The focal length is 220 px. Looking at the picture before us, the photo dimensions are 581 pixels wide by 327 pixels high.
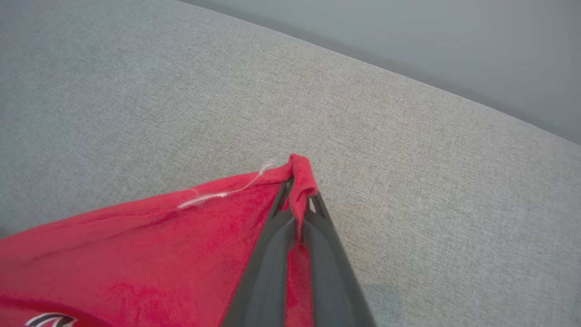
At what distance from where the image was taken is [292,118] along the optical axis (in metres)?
0.22

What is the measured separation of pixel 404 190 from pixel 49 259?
300 mm

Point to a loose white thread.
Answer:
(227, 193)

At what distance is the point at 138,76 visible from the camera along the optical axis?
0.772 feet

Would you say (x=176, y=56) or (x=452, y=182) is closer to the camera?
(x=452, y=182)

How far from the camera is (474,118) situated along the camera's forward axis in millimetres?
225

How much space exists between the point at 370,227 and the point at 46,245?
0.866ft

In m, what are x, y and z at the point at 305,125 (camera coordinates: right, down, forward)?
(0.016, -0.035, 0.215)

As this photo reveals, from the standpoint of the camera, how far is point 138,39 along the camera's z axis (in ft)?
0.84

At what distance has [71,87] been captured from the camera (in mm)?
233

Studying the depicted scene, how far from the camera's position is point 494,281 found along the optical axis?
0.17 m

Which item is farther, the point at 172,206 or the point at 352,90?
the point at 352,90

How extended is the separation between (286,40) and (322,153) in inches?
5.88

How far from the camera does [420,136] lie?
0.701 feet

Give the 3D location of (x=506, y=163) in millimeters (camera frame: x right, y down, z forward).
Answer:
(208, 1, 206)

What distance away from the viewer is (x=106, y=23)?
0.27m

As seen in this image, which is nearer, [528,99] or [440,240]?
[440,240]

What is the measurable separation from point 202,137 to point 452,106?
256 mm
